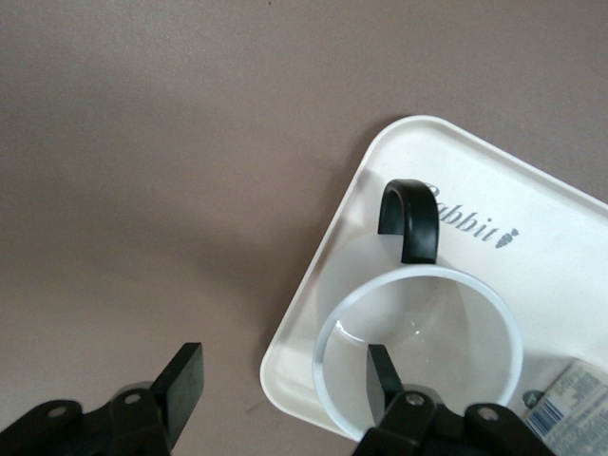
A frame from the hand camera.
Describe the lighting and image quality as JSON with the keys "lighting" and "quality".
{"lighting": "dim and uneven, with soft shadows", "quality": "slightly soft but objects are recognizable"}
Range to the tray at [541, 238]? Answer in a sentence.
The camera sees the tray at [541, 238] at a depth of 24.2 cm.
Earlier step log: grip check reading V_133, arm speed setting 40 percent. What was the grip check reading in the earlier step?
V_133
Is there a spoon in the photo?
No, there is no spoon in view.
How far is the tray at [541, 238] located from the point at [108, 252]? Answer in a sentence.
The distance separating the tray at [541, 238] and the point at [108, 252] is roughly 28.8 cm.
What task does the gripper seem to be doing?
Picking up or placing a mug
